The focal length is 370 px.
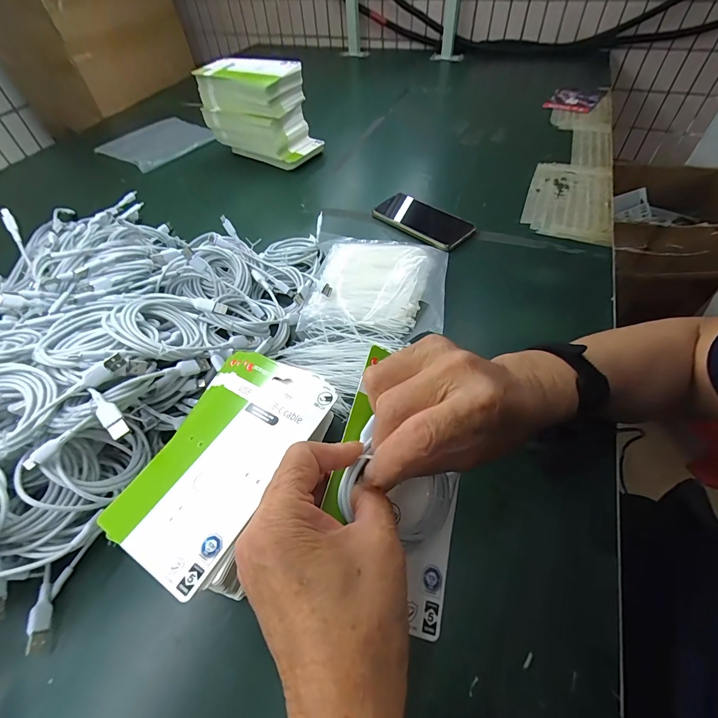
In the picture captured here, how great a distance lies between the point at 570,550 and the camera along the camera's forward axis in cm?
29.9

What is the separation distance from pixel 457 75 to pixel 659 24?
0.43 meters

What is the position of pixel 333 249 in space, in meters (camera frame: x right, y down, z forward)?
(-0.036, -0.152, 0.510)

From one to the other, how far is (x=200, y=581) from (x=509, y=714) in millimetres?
229

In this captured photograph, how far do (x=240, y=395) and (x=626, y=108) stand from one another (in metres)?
1.24

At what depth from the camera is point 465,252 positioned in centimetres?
54.0

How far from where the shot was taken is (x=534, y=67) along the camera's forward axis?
3.003ft

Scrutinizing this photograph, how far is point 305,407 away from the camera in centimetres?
31.7

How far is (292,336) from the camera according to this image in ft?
1.49

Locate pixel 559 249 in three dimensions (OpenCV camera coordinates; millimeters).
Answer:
(286, -157, 523)

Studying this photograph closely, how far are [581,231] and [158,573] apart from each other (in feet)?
2.10

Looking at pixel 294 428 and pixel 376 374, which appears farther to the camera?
pixel 294 428

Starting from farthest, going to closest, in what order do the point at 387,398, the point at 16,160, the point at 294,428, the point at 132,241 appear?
the point at 16,160 > the point at 132,241 > the point at 294,428 > the point at 387,398

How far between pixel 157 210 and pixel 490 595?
88.0 cm

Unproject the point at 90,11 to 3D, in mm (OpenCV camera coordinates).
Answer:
(-678, -876, 926)

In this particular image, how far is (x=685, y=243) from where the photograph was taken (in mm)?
931

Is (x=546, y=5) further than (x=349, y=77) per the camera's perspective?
No

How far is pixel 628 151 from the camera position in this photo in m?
1.04

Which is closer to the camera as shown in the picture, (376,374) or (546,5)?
(376,374)

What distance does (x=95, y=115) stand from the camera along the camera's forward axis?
3.447ft

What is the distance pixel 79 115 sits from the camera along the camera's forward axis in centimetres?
105.4

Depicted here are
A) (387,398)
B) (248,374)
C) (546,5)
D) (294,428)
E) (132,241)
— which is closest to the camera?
(387,398)

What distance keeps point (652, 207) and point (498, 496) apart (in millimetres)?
1230
